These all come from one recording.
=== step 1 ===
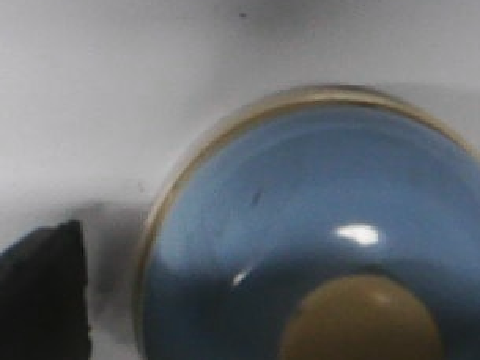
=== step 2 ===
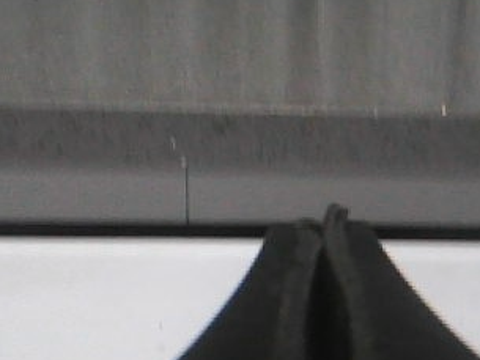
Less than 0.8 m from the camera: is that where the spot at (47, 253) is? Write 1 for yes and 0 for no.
1
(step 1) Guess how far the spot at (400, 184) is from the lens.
I'd say 0.100 m.
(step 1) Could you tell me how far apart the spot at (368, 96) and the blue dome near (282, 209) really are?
Roughly 0.040 m.
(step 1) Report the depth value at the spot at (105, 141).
The depth is 0.136 m.
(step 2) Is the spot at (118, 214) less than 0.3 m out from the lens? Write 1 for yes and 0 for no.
0
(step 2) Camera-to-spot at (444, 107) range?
Roughly 0.520 m from the viewpoint.
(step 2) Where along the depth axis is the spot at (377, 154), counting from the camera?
Its depth is about 0.523 m.
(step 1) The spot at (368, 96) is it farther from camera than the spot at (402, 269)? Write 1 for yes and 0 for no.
1
